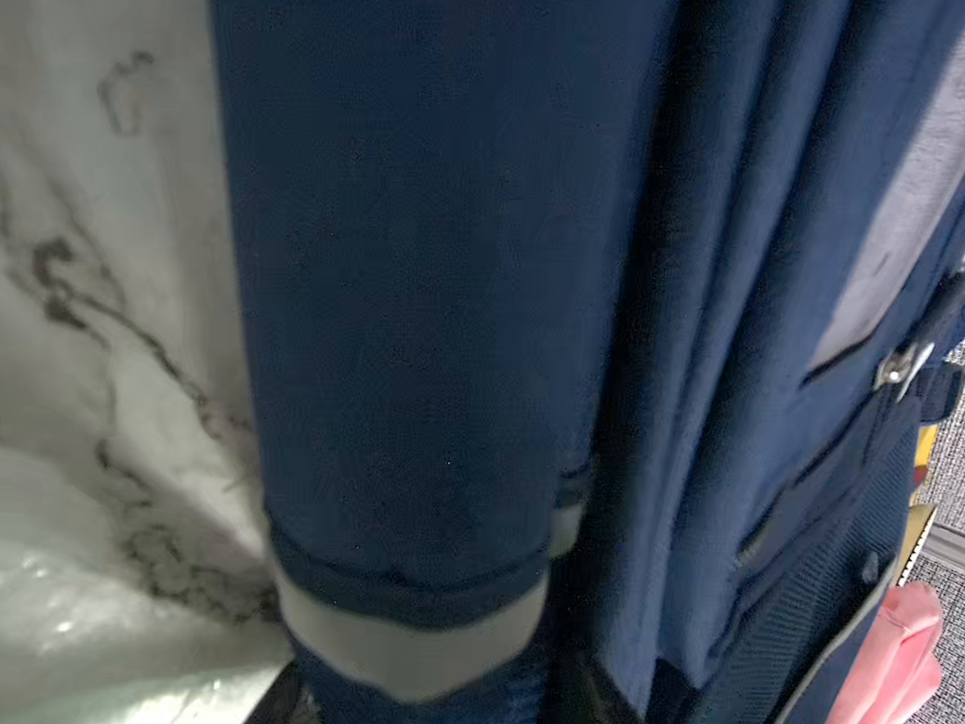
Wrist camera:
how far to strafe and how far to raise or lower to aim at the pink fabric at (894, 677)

Right 29.5 cm and down 23.0 cm

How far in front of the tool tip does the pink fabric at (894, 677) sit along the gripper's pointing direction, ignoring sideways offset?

About 16.2 cm

